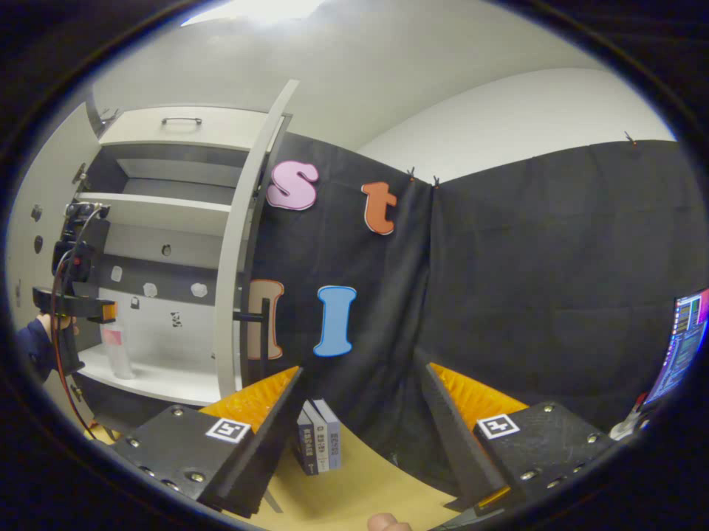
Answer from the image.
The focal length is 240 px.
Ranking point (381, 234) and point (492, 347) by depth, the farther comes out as point (381, 234).
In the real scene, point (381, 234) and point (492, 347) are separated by 70.6 cm, point to point.
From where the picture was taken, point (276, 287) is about 82.5 cm away.
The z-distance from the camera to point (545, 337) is 56.3 cm.
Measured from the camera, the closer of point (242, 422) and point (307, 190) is point (242, 422).
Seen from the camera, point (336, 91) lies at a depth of 146.7 cm.
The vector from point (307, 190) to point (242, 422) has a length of 93.2 cm.
